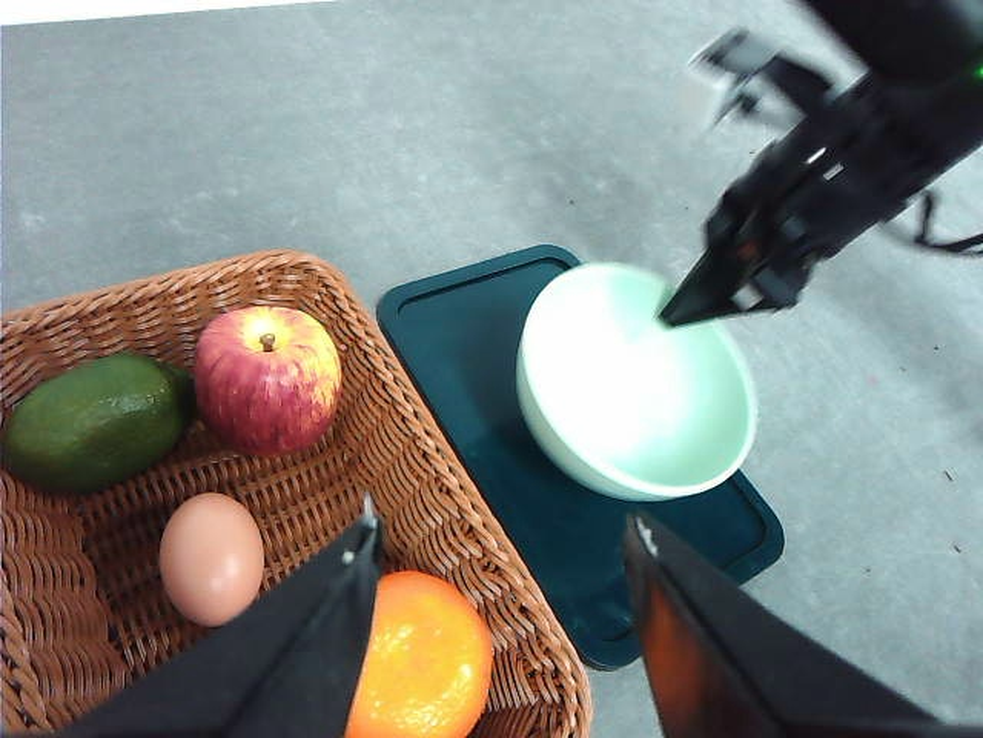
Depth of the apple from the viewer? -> 331 millimetres
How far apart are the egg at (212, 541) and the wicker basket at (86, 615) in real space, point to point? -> 62 millimetres
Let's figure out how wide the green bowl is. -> 142 millimetres
